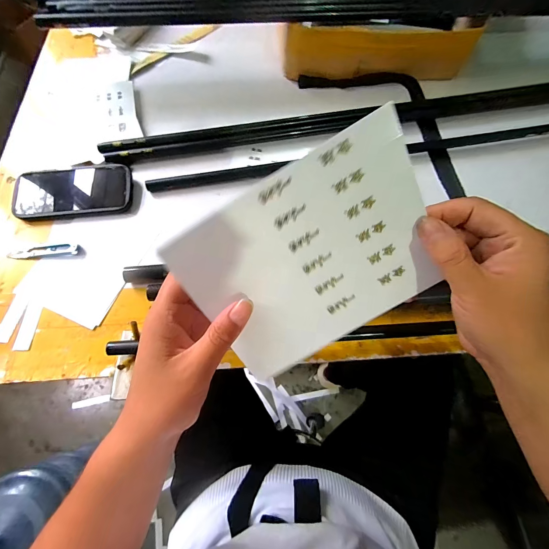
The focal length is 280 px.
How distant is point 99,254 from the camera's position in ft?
1.314

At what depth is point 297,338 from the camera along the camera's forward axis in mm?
212

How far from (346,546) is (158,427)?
0.870 feet

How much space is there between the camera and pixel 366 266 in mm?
198

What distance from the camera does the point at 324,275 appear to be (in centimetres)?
19.9

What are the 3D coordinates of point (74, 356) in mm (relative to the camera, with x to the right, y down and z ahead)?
(-249, 102, 347)

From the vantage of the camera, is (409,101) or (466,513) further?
(466,513)

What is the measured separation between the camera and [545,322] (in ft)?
0.556

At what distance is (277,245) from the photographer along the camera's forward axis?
187 mm

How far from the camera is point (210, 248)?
0.185 metres

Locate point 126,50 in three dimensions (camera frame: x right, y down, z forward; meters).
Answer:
(-0.293, -0.444, 0.551)

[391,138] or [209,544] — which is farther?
[209,544]

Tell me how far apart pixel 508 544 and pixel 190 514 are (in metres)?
1.005

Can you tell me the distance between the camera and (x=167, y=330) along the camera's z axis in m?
0.186

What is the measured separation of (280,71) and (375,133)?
1.684 feet

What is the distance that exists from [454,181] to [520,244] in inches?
14.32

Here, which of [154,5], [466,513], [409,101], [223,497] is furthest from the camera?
[466,513]

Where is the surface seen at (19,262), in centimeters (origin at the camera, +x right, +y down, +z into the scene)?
(-35.5, -1.6, 38.6)

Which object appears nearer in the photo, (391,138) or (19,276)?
(391,138)

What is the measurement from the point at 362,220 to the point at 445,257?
0.182 ft

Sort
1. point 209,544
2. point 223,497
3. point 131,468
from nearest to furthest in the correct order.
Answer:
point 131,468 → point 209,544 → point 223,497

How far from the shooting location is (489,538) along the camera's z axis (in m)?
0.840

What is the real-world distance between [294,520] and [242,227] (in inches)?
13.92
